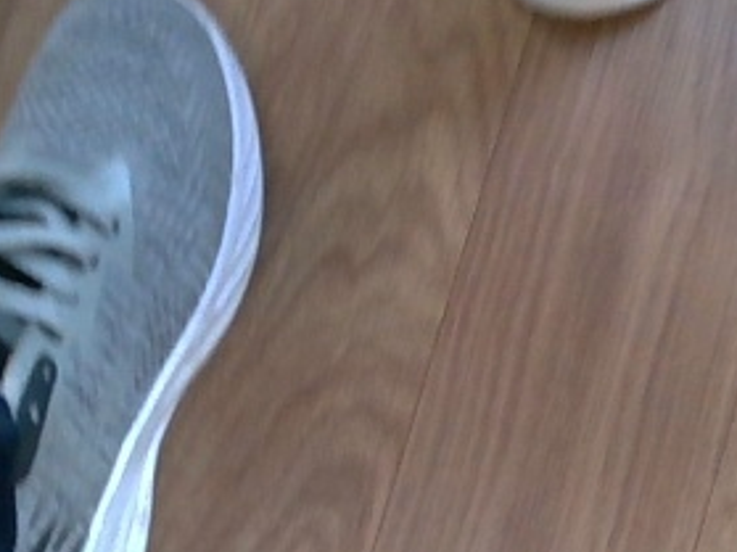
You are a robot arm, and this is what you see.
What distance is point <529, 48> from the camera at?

~39.9 centimeters

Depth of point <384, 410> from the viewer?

~38.6 centimeters

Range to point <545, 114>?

~39.4 centimeters

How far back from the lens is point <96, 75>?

~36.8 centimeters

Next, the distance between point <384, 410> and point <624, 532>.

~9.4 centimeters

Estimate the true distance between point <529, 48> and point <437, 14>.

~3.8 centimeters

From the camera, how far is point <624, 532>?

~36.7 centimeters

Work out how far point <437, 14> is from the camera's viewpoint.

~40.6 centimeters

